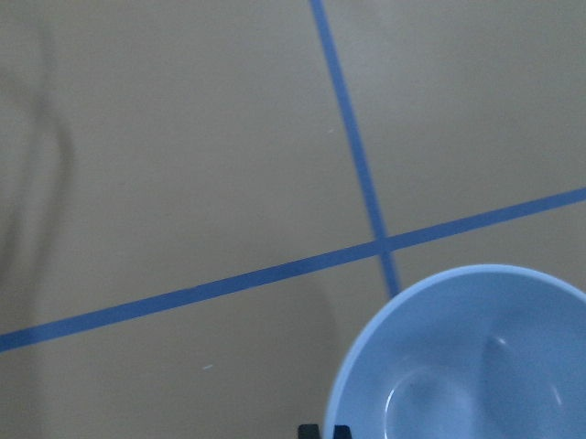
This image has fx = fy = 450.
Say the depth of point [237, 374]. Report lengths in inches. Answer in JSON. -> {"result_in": 11.4}
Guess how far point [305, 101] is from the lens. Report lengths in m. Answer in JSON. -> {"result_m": 0.344}
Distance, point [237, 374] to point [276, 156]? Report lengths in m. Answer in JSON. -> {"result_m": 0.153}
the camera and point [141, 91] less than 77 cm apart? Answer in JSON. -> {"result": true}
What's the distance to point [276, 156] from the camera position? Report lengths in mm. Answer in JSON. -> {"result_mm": 328}
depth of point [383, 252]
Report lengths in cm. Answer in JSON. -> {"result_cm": 32.6}
